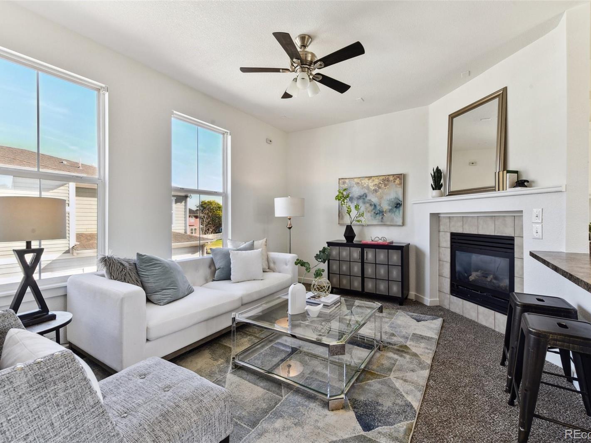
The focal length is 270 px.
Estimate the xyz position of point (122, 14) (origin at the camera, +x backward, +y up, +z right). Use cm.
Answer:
(-211, 161, -134)

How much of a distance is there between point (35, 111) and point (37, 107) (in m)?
0.04

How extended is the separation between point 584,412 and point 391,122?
3660mm

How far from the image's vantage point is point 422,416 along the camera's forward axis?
5.21 feet

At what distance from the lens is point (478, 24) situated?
7.16ft

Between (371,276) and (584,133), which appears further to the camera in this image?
(371,276)

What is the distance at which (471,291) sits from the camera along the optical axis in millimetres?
3151

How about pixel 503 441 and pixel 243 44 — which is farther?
pixel 243 44

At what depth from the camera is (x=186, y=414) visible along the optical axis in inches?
41.2

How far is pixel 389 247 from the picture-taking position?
369 cm

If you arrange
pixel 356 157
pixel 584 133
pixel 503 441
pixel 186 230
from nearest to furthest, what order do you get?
pixel 503 441 < pixel 584 133 < pixel 186 230 < pixel 356 157

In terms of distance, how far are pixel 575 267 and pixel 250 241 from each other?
2970mm

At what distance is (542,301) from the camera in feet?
5.73

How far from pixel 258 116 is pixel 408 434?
4199mm

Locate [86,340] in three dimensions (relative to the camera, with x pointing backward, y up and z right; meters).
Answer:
(-2.09, -0.91, -1.60)

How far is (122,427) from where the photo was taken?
95 cm

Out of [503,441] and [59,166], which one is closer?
[503,441]

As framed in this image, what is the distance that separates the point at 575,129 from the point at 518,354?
1.83 m

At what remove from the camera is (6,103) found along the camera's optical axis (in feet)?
6.86

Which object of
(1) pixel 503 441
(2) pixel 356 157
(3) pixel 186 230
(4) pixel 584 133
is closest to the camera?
(1) pixel 503 441

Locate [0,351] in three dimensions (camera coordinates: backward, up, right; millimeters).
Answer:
(-1047, -499, -1128)

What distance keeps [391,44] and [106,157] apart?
2.87m

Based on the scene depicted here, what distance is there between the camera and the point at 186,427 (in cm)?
102
